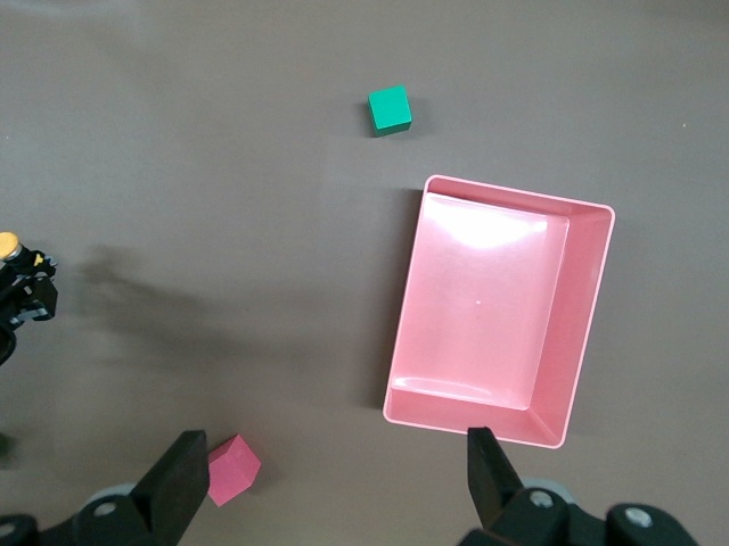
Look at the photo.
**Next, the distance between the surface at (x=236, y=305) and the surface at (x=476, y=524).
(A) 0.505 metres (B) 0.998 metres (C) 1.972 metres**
(A) 0.505 metres

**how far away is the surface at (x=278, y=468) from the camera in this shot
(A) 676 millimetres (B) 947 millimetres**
(A) 676 millimetres

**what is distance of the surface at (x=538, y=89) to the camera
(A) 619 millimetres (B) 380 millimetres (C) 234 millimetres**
(A) 619 millimetres

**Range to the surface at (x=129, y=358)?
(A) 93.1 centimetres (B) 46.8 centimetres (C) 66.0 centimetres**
(C) 66.0 centimetres

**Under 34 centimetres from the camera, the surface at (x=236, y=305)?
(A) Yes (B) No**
(B) No

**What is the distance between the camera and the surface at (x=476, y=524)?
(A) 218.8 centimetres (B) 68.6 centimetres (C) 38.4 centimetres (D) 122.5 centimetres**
(B) 68.6 centimetres

